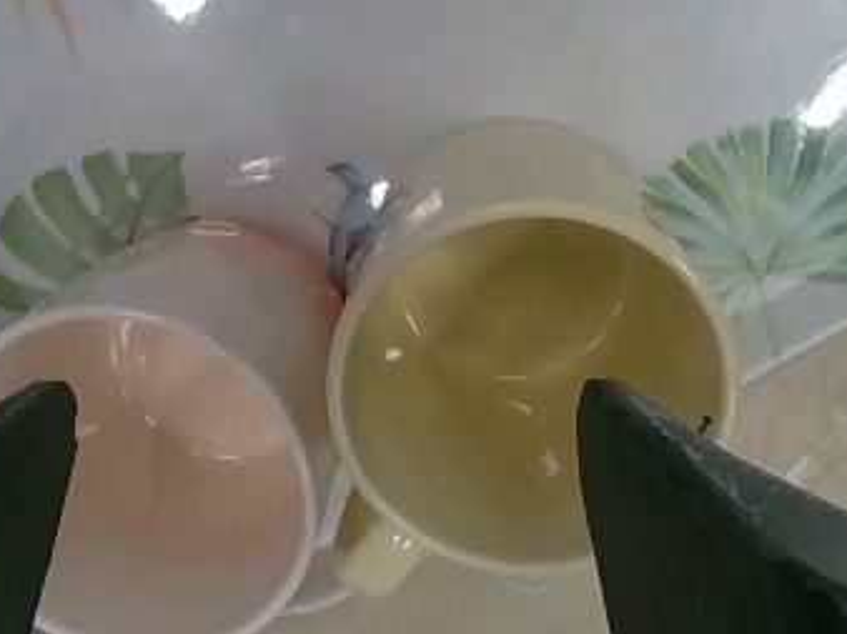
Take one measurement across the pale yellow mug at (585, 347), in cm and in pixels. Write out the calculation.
Physical size ≈ 7.7 cm
Edge pixels: (330, 363), (730, 339)
Size in the image = sqrt((730 - 330)^2 + (363 - 339)^2) = 401 px
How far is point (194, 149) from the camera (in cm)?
28.4
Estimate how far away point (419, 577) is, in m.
0.318
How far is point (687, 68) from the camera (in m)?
0.265
